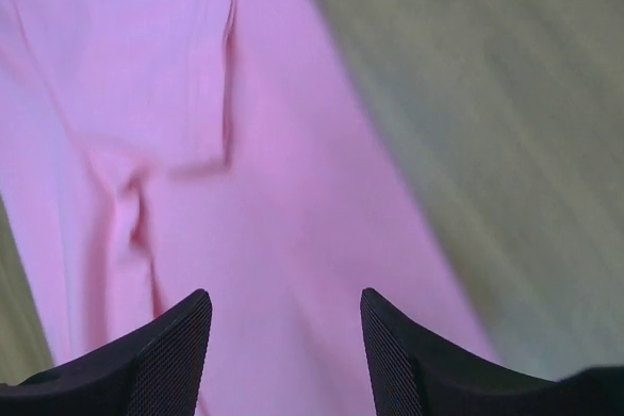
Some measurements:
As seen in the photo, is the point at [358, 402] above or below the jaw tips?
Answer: below
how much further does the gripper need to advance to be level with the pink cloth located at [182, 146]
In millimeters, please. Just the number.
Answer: 127
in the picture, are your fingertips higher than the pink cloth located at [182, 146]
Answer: no
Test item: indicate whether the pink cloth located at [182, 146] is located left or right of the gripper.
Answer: left
